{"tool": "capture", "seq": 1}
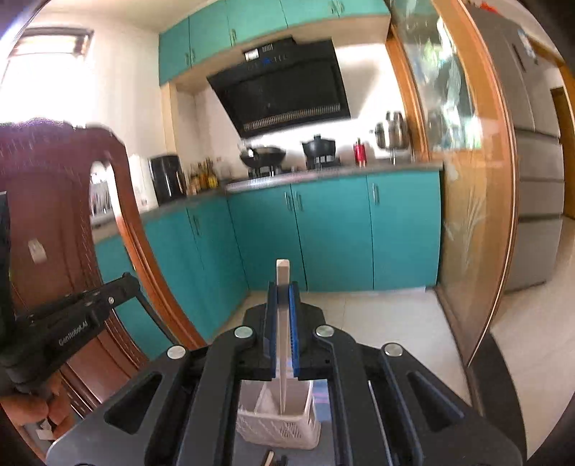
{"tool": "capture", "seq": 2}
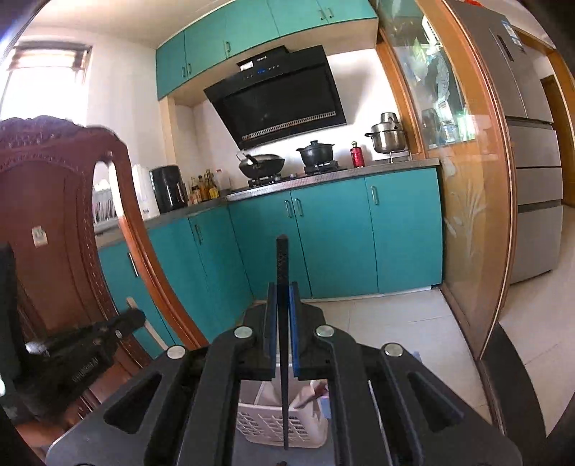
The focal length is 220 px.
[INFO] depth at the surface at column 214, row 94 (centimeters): 130.1
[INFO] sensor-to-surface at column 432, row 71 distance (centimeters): 63.6
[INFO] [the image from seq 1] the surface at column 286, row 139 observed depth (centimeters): 157.0
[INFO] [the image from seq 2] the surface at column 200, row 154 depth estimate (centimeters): 182.4
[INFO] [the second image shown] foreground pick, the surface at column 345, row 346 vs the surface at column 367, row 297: surface at column 345, row 346
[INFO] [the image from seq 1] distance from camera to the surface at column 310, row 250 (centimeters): 128.2
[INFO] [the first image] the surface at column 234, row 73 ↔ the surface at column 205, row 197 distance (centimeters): 89.3
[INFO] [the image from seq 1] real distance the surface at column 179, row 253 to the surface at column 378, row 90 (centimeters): 169.2
